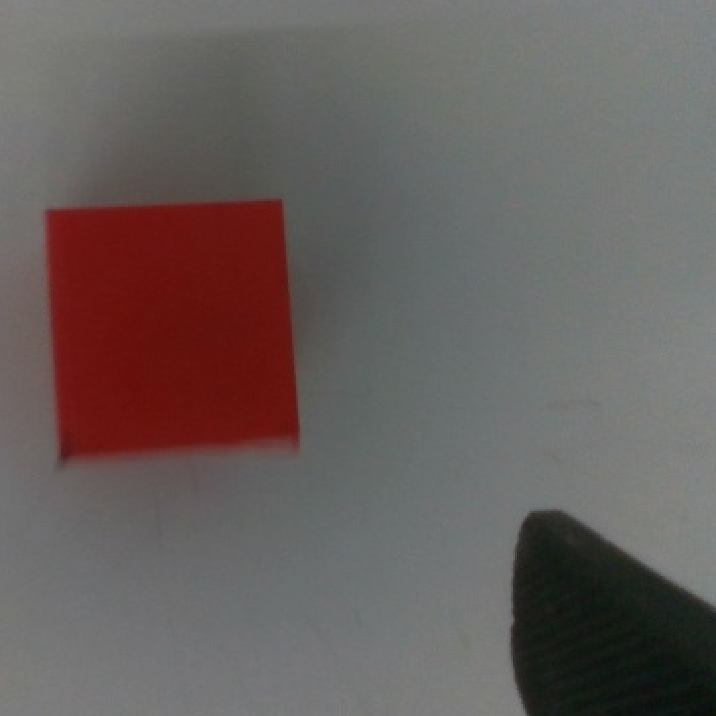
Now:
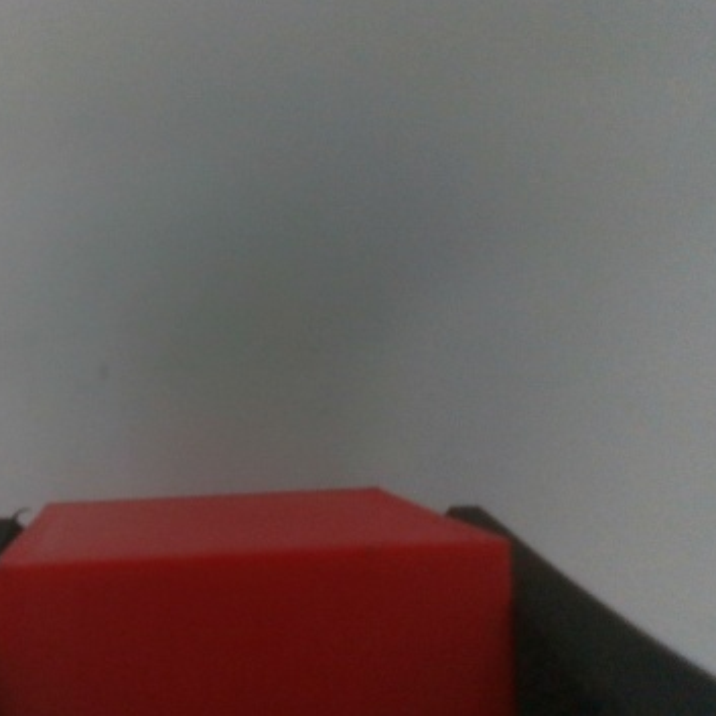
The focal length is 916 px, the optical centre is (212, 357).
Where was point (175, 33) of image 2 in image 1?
out of view
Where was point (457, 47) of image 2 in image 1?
out of view
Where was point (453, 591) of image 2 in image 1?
on the gripper
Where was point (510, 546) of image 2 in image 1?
on the gripper
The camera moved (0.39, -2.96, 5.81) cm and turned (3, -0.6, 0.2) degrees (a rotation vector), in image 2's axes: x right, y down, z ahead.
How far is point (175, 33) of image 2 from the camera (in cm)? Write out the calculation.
Match in image 1: out of view, so can't triangulate
Depth by eye ≈ 18.1 cm
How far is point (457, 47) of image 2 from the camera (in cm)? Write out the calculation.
Match in image 1: out of view, so can't triangulate
Depth by eye ≈ 18.5 cm
